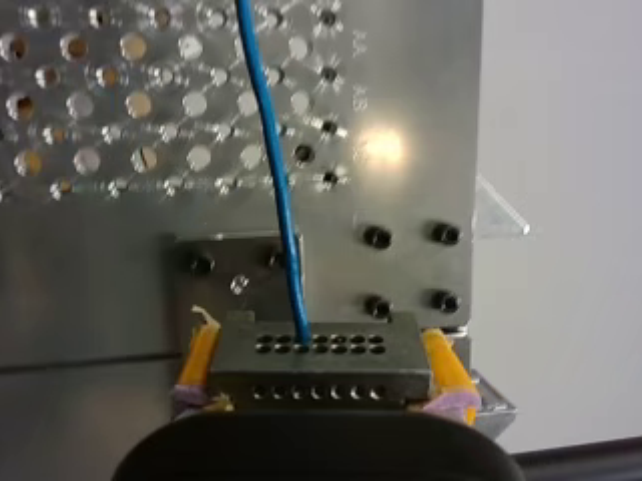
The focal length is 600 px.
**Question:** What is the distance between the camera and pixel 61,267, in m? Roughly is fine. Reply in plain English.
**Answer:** The camera is 0.22 m from pixel 61,267.

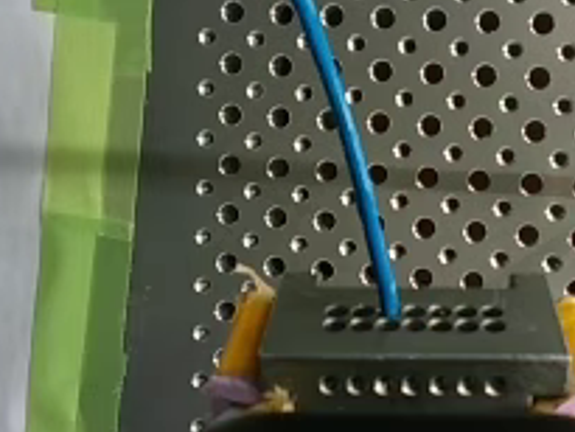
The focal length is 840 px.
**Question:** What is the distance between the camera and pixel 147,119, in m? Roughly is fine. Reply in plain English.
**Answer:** The camera is 0.35 m from pixel 147,119.

